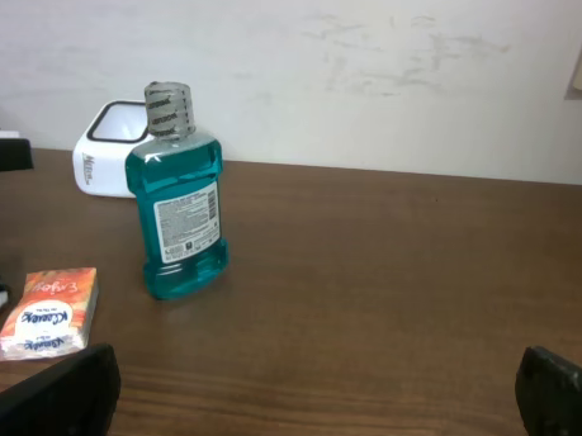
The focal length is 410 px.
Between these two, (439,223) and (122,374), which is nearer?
(122,374)

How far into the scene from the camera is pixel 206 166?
32.8cm

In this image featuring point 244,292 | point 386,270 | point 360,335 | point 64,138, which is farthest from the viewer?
point 64,138

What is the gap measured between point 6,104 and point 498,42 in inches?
28.13

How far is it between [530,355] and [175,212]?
28.1cm

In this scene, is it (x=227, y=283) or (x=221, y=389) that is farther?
(x=227, y=283)

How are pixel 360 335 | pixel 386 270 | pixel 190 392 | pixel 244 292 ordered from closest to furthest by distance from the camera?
pixel 190 392, pixel 360 335, pixel 244 292, pixel 386 270

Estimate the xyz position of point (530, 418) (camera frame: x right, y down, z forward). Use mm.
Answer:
(52, 44, 86)

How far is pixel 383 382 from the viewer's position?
11.46 inches

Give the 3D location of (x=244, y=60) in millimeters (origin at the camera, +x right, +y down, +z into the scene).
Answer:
(-64, -219, 573)

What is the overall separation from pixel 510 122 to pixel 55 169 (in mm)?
656

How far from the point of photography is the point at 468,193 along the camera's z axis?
56.7 cm

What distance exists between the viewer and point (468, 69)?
552 millimetres

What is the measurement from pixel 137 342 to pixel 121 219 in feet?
0.648

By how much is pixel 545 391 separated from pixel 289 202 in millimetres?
453

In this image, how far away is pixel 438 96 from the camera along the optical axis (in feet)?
1.883

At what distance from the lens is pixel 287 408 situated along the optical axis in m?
0.272

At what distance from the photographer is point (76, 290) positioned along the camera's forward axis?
32.4cm

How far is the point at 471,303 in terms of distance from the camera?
0.365 meters

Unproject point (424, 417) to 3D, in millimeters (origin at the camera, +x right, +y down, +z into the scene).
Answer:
(88, 132, 266)

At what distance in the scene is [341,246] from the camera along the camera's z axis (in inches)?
17.39

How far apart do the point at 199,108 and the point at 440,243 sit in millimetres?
391
